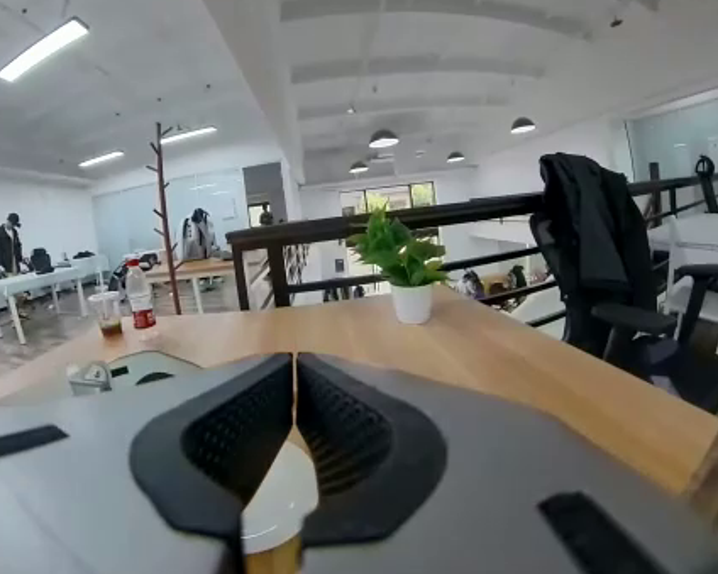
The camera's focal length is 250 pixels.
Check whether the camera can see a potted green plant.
yes
